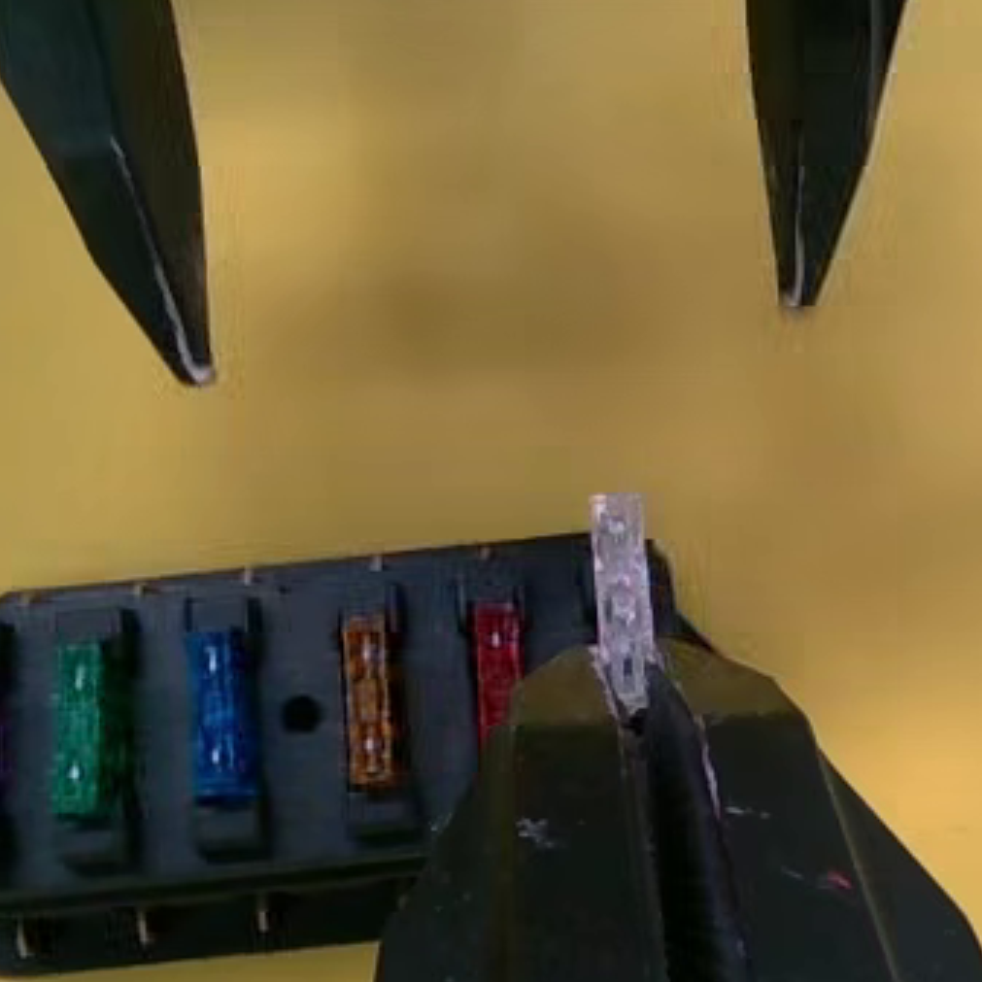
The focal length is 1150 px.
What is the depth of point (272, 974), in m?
0.15
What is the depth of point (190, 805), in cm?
13.7
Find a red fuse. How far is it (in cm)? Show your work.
Location: (371, 732)
Opposite edges: (365, 616), (375, 788)
Size in pixels = √((375 − 365)² + (788 − 616)²) = 172 px
True size ≈ 2.1 cm
Distance = focal length × true size ÷ size in pixels = 1150 × 2.1 ÷ 172 = 14.0 cm
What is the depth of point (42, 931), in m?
0.14
